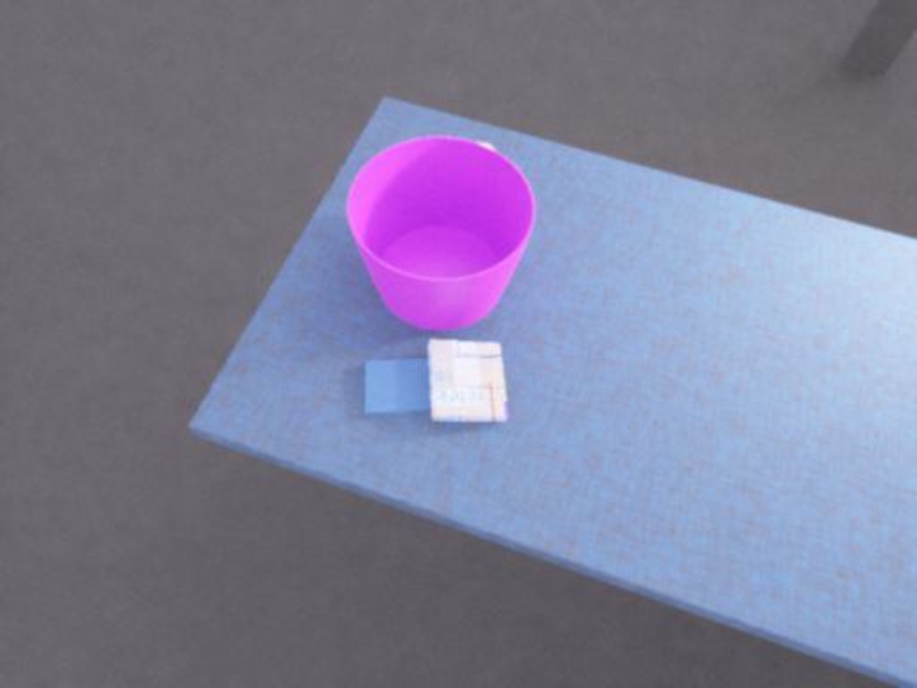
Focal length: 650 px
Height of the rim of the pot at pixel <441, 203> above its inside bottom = 5.1 inches
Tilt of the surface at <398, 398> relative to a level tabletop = 0 degrees
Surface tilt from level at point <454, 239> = 0 degrees
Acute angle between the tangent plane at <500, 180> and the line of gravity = 8 degrees
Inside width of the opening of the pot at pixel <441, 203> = 7.7 inches
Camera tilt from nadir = 29 degrees
